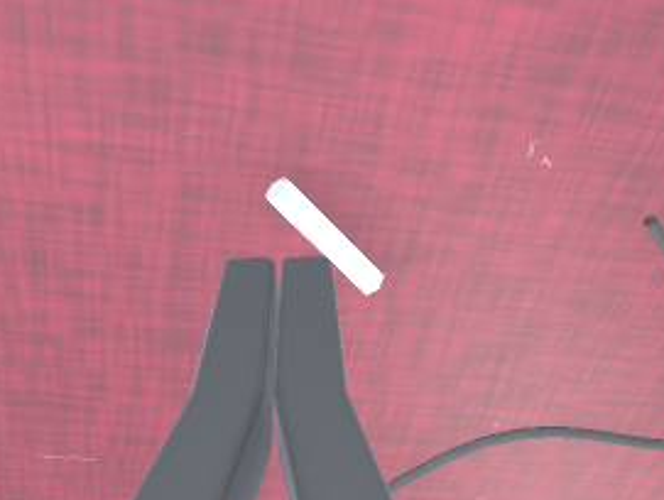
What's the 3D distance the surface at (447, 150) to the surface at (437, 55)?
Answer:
Roughly 3 cm in a straight line.
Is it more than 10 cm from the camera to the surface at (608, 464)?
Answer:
yes
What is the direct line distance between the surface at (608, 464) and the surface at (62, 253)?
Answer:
I'd say 22 cm.
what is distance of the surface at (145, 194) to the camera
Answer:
Estimated at 22 cm.
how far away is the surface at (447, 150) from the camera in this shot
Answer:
I'd estimate 21 cm.
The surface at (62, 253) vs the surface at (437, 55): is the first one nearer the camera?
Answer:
no
